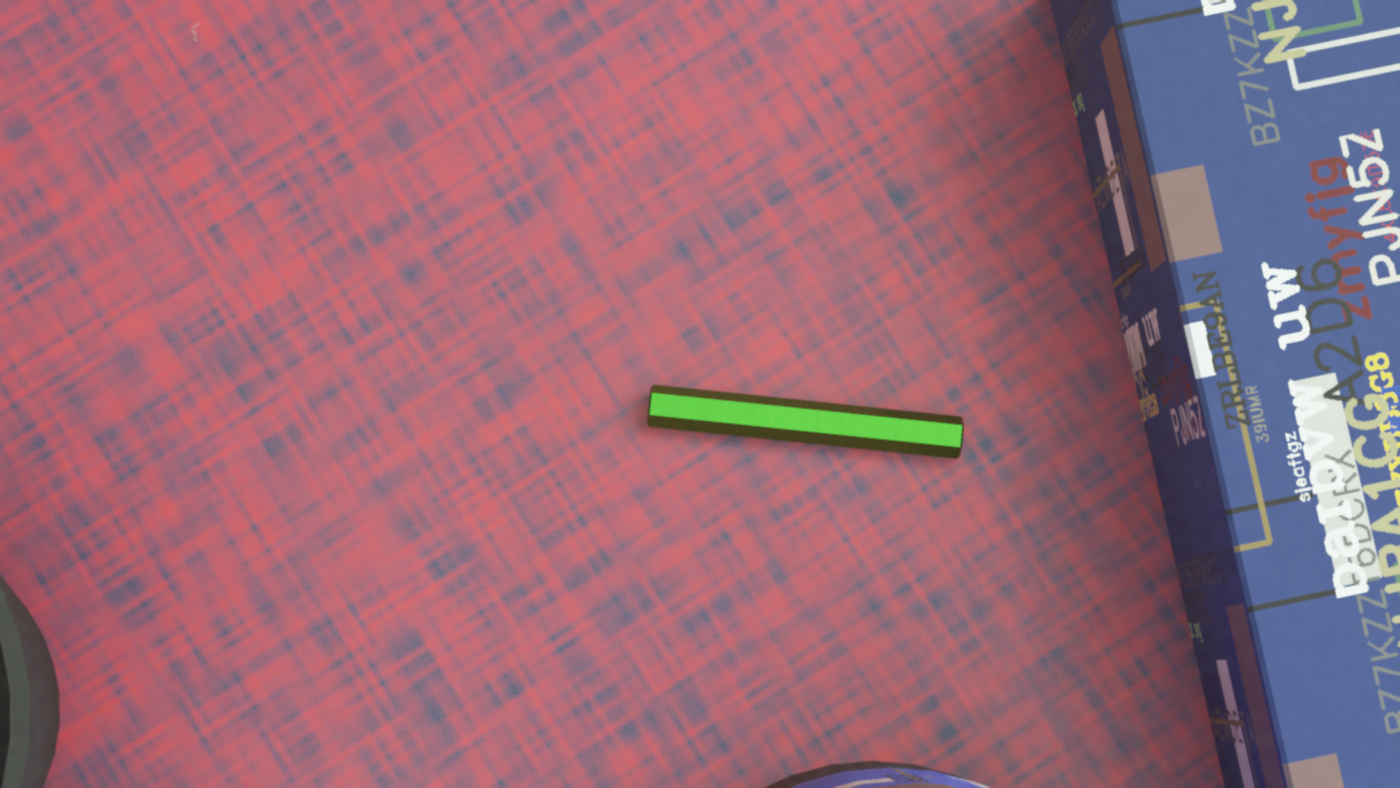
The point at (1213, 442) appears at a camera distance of 45.9 cm.
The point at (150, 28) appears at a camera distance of 52.4 cm.
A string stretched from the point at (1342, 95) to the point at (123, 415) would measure 22.4 cm.
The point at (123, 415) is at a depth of 51.7 cm.
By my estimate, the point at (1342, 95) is 46.5 cm from the camera.
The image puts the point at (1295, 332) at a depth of 46.1 cm.
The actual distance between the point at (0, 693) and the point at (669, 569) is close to 12.2 cm.
